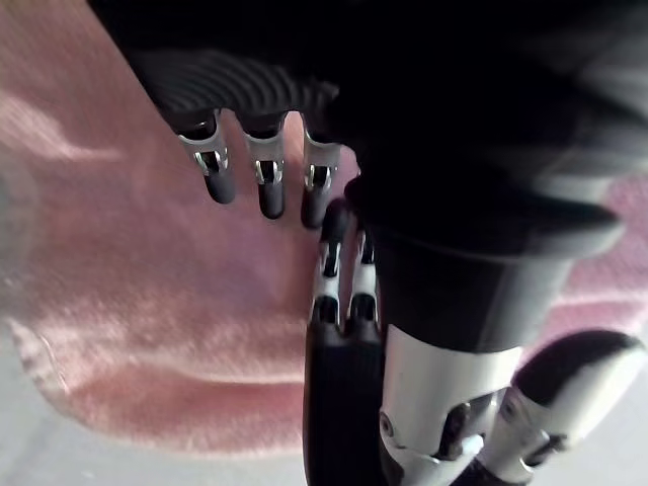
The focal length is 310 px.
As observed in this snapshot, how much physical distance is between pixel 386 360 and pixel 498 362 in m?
0.031

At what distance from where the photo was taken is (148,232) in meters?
0.174

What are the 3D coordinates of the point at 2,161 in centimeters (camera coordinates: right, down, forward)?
(-17.4, -4.9, 15.9)

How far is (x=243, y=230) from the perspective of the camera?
17.6 centimetres

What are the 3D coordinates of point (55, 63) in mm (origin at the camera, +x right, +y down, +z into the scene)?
(-137, -94, 149)

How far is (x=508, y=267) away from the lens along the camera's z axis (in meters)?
0.057

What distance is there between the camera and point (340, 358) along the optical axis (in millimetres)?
137

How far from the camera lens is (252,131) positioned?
12.3 cm

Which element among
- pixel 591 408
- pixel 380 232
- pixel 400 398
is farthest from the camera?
pixel 591 408

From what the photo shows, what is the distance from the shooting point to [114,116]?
161 mm

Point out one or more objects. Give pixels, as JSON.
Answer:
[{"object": "towel", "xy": [153, 305]}]

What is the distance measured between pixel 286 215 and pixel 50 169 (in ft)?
0.421

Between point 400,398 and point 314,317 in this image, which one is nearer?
point 400,398

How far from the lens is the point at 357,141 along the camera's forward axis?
2.51 inches

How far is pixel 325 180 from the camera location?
15.0 centimetres

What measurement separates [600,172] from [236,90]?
75 millimetres

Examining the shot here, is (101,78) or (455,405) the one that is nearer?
(455,405)

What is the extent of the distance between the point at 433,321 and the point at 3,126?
0.227m
